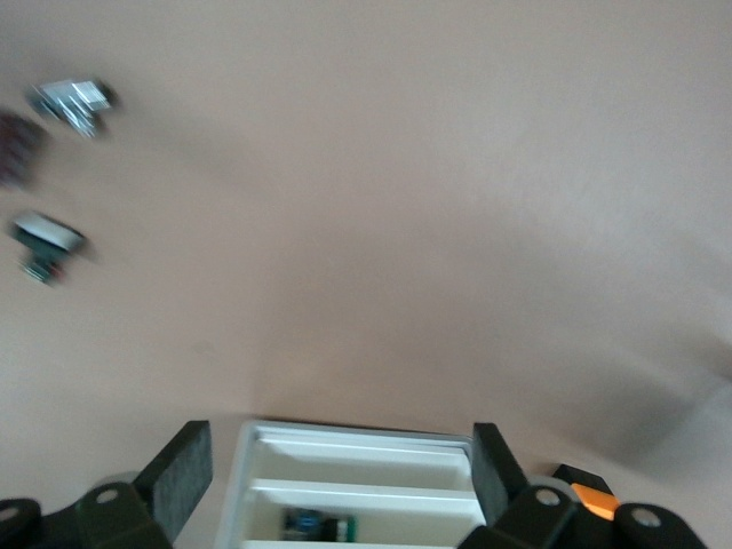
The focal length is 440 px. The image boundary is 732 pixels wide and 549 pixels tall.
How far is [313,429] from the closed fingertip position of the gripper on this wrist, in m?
0.381

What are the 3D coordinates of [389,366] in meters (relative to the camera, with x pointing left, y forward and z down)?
(-0.023, 0.509, 0.100)

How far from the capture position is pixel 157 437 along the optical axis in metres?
0.532

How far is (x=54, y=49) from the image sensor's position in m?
0.365

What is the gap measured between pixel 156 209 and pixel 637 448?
650mm

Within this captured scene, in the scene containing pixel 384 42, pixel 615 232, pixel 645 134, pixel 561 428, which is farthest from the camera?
pixel 561 428

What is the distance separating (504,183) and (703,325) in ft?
0.998

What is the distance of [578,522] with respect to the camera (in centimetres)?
10.0

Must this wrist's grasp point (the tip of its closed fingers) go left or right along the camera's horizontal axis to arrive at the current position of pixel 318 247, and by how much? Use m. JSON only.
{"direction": "left", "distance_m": 0.041}

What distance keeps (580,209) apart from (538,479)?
0.386m

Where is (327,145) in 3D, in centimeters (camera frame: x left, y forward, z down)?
(3.9, 40.7, -12.3)

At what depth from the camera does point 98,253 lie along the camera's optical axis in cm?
43.7

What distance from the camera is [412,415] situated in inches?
21.25

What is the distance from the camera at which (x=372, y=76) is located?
0.386 metres

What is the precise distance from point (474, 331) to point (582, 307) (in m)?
0.123

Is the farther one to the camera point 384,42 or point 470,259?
point 470,259

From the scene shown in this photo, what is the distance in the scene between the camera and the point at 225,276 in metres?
0.454

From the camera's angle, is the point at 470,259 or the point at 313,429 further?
the point at 313,429

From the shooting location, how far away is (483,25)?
14.72 inches

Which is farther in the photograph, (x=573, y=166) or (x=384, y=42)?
(x=573, y=166)

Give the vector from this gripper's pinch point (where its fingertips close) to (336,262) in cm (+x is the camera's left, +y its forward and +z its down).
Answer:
(2.3, 29.0, -7.9)

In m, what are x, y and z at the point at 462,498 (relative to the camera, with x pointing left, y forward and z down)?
(-0.101, 0.477, 0.237)

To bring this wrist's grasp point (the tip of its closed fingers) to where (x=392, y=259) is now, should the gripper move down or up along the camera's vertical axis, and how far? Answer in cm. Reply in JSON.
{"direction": "up", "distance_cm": 8.3}

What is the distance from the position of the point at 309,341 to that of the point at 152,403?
0.661 feet

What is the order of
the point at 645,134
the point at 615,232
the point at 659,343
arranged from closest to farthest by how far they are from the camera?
1. the point at 645,134
2. the point at 615,232
3. the point at 659,343

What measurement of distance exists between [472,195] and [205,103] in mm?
260

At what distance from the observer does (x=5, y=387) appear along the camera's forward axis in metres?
0.493
